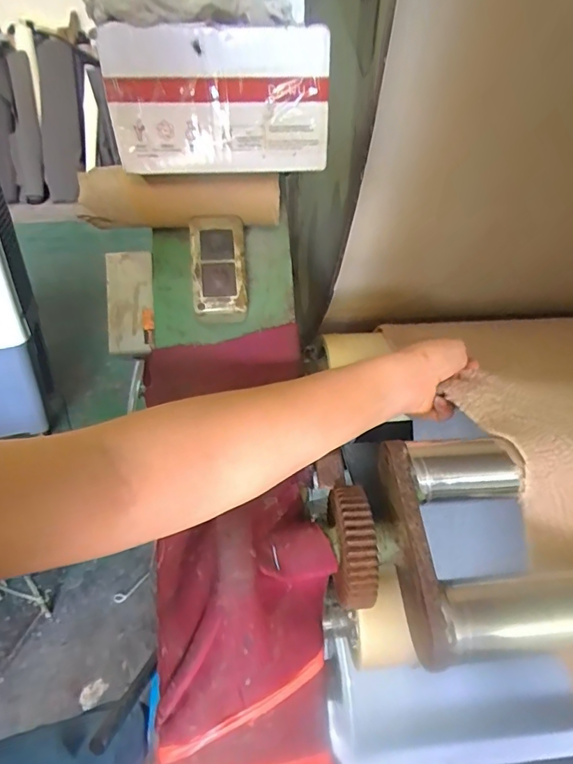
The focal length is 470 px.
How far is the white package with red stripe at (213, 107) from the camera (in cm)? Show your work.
Opposite edges: (106, 98), (328, 98)
True size ≈ 15.1 cm
Size in the image = 328 - 106 = 222 px
Depth = focal length · true size / size in the image = 470 · 15.1 / 222 = 32.0 cm
